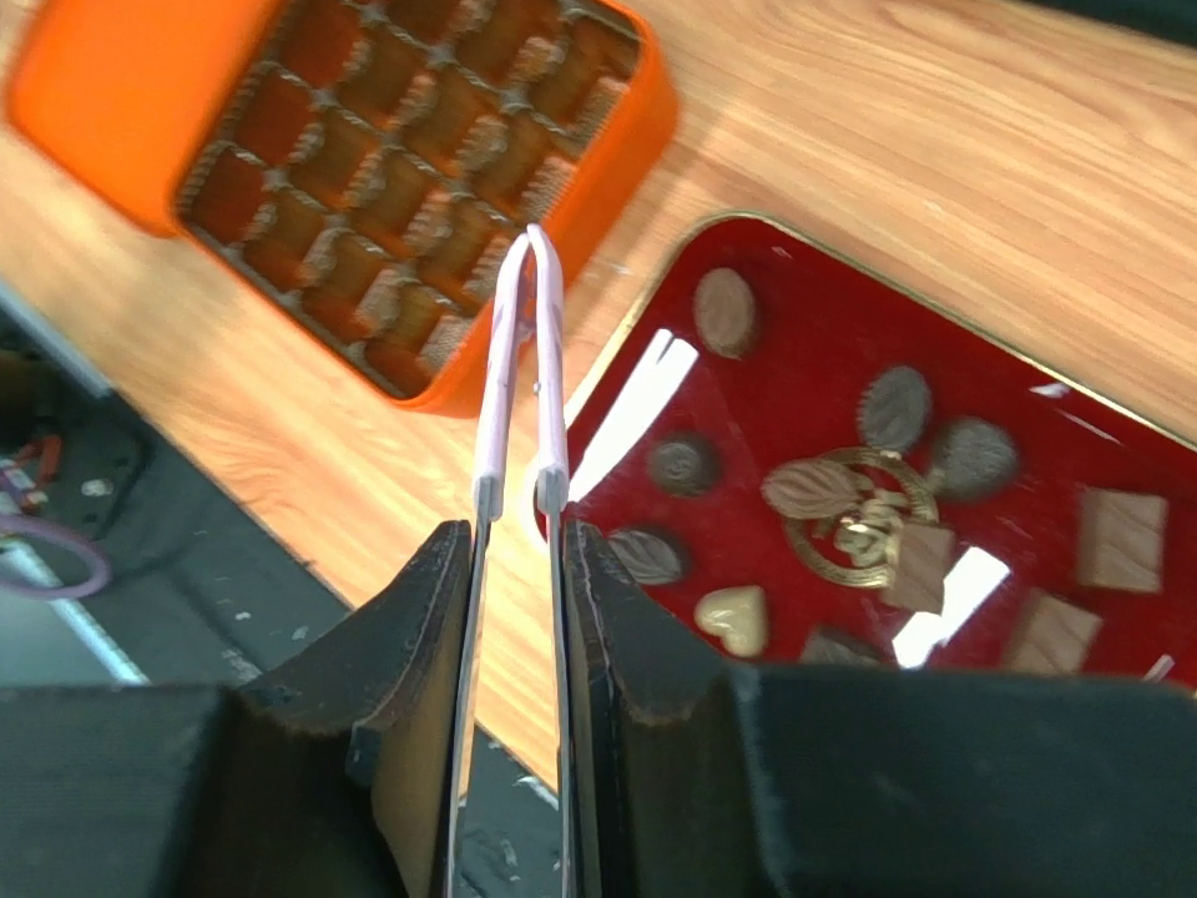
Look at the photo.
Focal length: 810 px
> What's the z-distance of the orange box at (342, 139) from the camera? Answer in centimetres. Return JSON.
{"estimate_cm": 38.3}
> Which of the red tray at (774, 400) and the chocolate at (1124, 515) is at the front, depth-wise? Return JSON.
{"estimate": "chocolate"}
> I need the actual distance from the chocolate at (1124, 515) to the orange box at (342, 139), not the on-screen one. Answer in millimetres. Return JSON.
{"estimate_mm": 356}
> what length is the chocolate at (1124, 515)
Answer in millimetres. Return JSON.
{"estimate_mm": 33}
